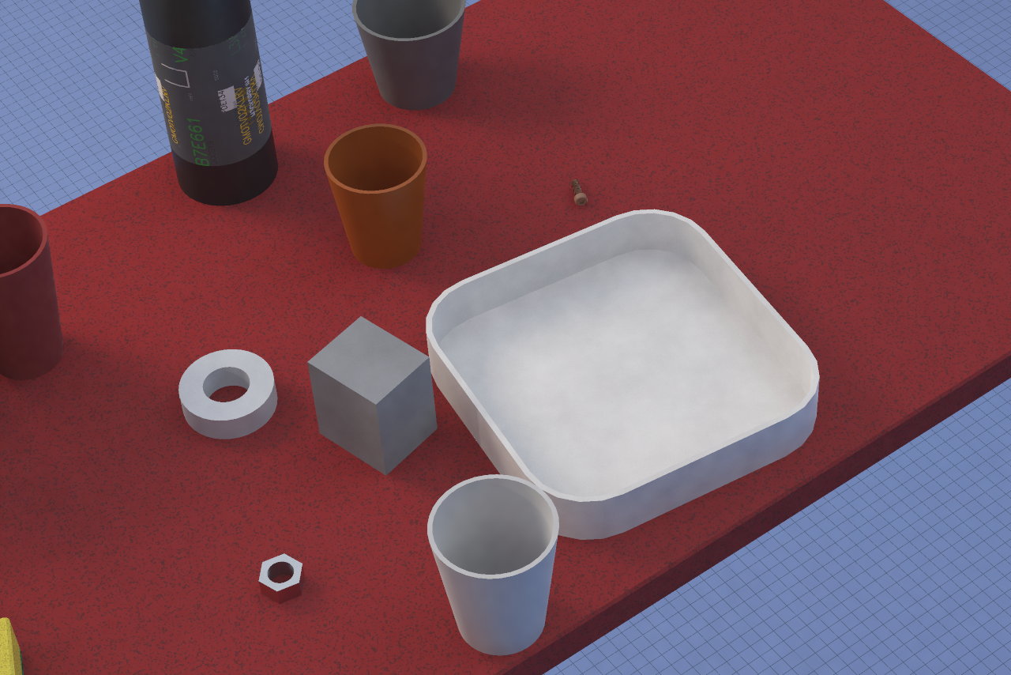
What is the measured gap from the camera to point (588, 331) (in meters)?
1.539

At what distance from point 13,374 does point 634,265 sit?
440 millimetres

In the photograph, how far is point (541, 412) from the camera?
149.1 centimetres

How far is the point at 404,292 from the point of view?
1.578 metres

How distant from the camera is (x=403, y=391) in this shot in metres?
1.432

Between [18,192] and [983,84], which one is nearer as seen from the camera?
[983,84]

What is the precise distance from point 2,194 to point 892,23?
5.351 ft

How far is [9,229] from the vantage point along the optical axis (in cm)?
151.1

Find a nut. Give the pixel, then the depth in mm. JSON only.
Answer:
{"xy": [279, 569], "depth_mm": 1409}

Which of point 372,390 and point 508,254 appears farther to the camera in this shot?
point 508,254

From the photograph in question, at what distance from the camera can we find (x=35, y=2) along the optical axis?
333.2cm

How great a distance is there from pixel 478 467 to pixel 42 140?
180.7 cm

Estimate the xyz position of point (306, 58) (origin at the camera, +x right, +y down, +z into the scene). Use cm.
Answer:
(-28.8, -40.3, 321.2)

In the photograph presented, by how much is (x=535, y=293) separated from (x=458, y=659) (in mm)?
310

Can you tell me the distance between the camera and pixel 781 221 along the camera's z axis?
1608 mm

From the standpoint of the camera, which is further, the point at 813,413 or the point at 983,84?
the point at 983,84

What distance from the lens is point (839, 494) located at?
2617 millimetres

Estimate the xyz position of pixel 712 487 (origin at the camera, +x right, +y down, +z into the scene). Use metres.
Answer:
(0.133, 0.097, 1.439)
